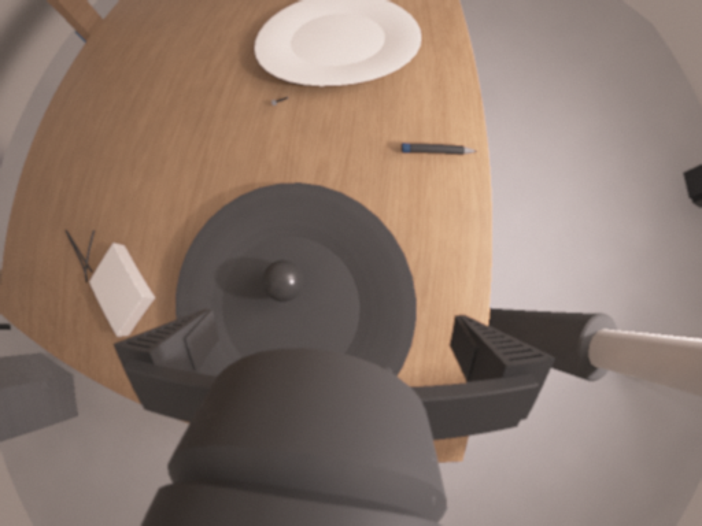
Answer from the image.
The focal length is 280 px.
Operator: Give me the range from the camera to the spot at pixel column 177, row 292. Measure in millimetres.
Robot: Roughly 278 mm from the viewpoint.
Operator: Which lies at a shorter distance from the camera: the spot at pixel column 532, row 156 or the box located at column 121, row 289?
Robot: It's the box located at column 121, row 289.
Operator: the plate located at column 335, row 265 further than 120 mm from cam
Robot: Yes.
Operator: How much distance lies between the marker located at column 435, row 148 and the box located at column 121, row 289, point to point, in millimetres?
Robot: Best guess: 423 mm.
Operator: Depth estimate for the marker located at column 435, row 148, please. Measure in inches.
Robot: It's 11.6 in away.
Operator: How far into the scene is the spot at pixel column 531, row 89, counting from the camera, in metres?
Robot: The camera is 1.138 m from the spot at pixel column 531, row 89.
